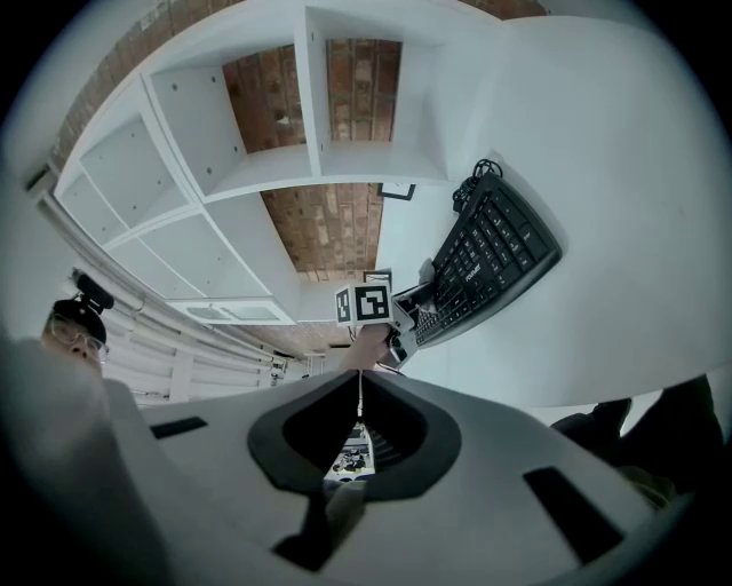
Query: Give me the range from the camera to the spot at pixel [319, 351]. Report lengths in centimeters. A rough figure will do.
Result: 342 cm.
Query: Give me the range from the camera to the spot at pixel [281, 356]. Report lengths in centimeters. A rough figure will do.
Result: 340 cm.
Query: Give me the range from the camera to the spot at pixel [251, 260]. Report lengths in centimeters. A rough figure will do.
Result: 48 cm.
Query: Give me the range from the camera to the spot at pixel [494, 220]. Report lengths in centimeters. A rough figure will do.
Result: 17 cm.
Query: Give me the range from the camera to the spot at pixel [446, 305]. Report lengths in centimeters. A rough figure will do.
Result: 32 cm.
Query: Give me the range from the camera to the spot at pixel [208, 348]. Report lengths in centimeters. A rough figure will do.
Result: 152 cm.
